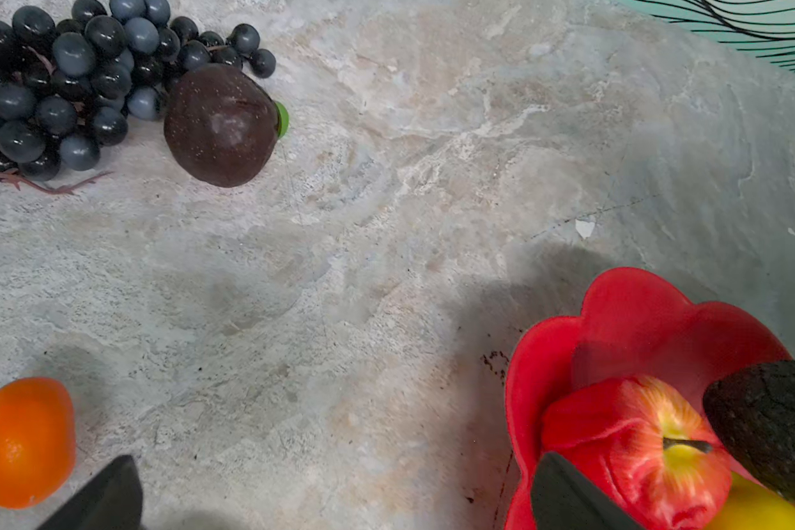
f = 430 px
**If the wrist camera were aimed at the dark brown fruit at pixel (220, 127), which way should it pan to aim at the lemon at pixel (756, 527), right or left?
(1) right
(2) left**
(1) right

**Listing the lemon at pixel (756, 527) and the dark brown fruit at pixel (220, 127) by position from left to right, someone accidentally reversed the order. Which ended up last, the lemon at pixel (756, 527) or the dark brown fruit at pixel (220, 127)?
(1) the dark brown fruit
(2) the lemon**
(1) the dark brown fruit

